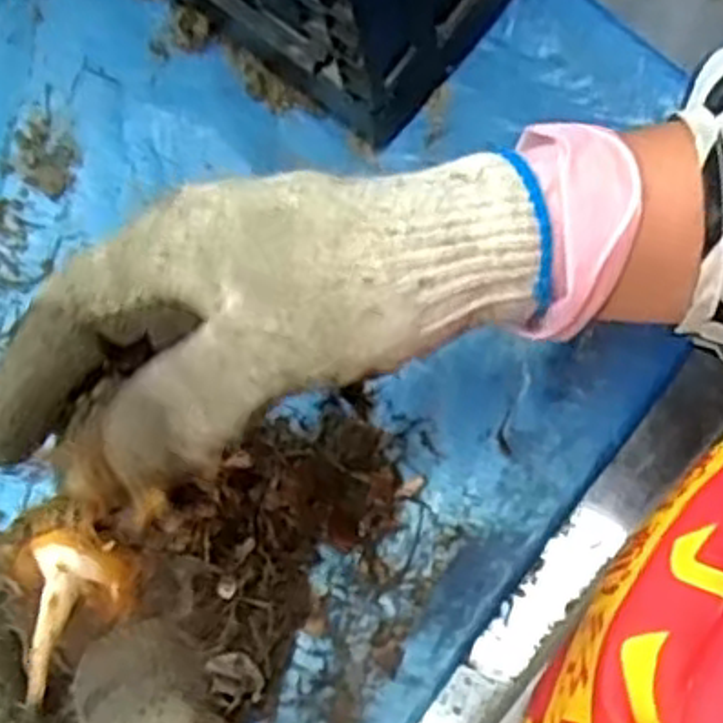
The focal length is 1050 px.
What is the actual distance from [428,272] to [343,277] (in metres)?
0.025

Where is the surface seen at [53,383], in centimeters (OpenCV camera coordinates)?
(-8.5, 0.6, 28.9)

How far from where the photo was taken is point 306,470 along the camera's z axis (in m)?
0.437

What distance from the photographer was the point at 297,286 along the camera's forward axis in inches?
11.04

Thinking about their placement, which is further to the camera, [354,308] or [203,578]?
[203,578]

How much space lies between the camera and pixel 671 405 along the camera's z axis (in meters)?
0.460

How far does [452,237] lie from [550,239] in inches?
1.20

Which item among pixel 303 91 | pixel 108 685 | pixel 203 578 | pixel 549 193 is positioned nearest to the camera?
pixel 108 685

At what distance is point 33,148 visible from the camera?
0.503m

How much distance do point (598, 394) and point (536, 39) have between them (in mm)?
175

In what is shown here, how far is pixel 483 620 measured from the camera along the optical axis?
432 mm

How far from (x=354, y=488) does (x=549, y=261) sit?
17.1 cm

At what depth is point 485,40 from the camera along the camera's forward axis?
1.692 feet

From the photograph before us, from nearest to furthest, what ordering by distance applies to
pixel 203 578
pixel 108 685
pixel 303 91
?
pixel 108 685 → pixel 203 578 → pixel 303 91

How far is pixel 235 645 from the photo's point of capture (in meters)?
0.417

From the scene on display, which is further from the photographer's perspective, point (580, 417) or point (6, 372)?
point (580, 417)

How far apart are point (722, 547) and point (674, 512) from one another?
30 mm

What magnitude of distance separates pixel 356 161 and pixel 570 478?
0.177 metres

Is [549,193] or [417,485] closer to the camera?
[549,193]

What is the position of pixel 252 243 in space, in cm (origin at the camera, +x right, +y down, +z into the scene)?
(-2.9, -3.2, 28.4)

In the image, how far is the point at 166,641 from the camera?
0.277 m

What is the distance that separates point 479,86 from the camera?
50.9 cm

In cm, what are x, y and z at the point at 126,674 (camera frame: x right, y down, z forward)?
(-6.2, 8.2, 27.0)
